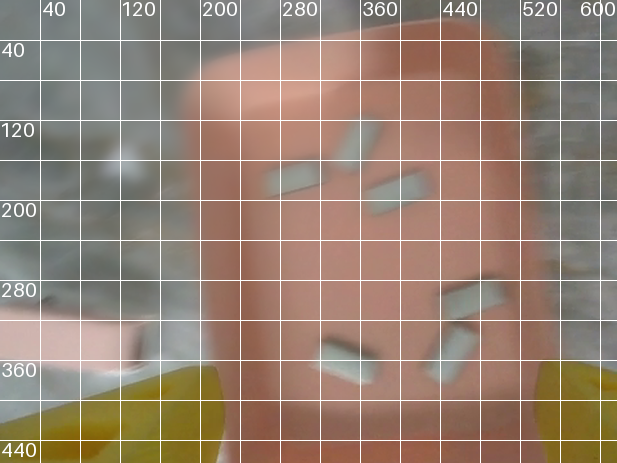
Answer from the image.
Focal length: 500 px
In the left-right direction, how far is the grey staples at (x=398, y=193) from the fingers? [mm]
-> 11 millimetres to the right.
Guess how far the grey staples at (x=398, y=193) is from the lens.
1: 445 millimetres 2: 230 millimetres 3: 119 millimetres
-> 2
